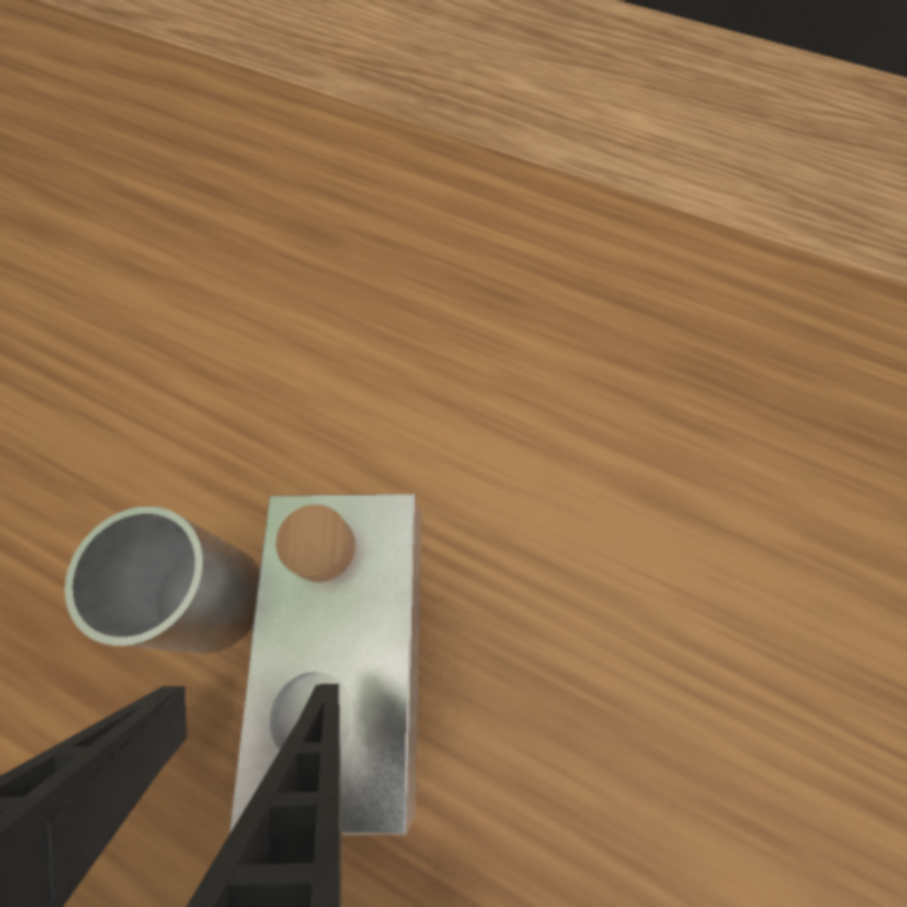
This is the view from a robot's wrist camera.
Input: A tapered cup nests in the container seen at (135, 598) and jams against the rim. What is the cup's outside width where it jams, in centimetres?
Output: 2.8 cm
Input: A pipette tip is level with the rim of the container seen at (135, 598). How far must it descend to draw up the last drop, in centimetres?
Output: 3.6 cm
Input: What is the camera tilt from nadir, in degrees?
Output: 21 deg
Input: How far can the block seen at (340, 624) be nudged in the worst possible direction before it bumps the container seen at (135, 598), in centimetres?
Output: 0.5 cm
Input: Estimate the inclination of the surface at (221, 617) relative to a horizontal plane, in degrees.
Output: 90 deg
